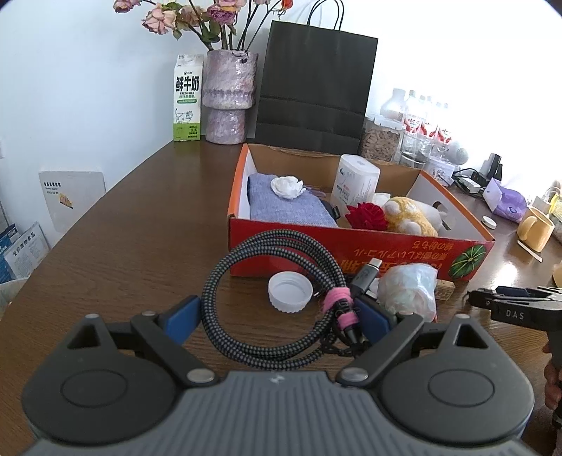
**Question:** If a portrait-mode effect kept the foreground crisp and blurred the background, which of the flower vase or the white plastic bottle cap at [289, 288] would end up sharper?
**Answer:** The white plastic bottle cap.

**Question:** Would the flower vase take up more of the picture if it were relocated to the white plastic bottle cap at [289, 288]'s position?
**Answer:** Yes.

